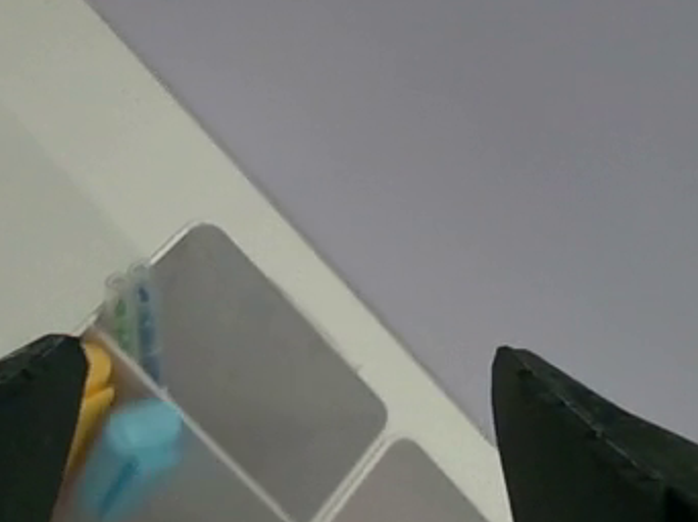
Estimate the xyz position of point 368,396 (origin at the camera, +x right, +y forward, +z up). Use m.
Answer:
(0.006, 0.269, -0.046)

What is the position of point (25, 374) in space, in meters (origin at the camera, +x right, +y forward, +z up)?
(-0.051, 0.123, -0.018)

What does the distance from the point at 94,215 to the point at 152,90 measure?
4.13 inches

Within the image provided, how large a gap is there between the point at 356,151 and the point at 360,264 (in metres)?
0.074

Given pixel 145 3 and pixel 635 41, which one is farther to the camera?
pixel 145 3

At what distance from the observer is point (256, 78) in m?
0.448

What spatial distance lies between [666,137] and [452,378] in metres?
0.201

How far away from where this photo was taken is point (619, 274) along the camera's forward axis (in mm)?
429

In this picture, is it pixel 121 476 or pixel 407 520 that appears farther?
pixel 407 520

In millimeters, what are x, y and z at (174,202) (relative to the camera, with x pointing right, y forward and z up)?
(-96, 435, 32)

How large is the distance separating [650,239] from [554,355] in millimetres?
94

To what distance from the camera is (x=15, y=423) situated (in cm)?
11.8

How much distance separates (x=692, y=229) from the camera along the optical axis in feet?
1.316

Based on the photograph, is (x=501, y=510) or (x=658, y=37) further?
(x=501, y=510)

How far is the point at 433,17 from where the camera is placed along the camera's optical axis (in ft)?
1.291

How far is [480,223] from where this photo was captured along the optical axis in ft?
1.456

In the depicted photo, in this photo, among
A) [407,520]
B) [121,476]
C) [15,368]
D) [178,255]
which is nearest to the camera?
[15,368]

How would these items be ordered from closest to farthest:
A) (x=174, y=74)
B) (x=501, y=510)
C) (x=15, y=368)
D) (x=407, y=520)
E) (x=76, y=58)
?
(x=15, y=368), (x=407, y=520), (x=76, y=58), (x=174, y=74), (x=501, y=510)

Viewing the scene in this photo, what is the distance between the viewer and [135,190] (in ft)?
1.380

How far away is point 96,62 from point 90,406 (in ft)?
0.919

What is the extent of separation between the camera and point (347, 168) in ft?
1.498

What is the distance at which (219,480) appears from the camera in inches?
9.68

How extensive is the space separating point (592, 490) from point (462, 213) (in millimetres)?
352
